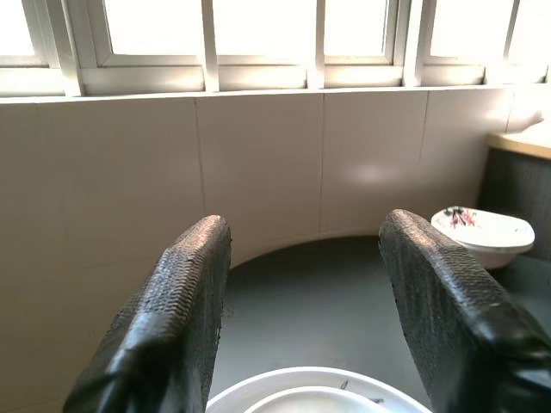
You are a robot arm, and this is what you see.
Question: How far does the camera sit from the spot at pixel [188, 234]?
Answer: Roughly 8.4 cm.

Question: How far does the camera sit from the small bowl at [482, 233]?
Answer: Roughly 52.8 cm.

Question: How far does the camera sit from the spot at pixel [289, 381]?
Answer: Roughly 28.2 cm.

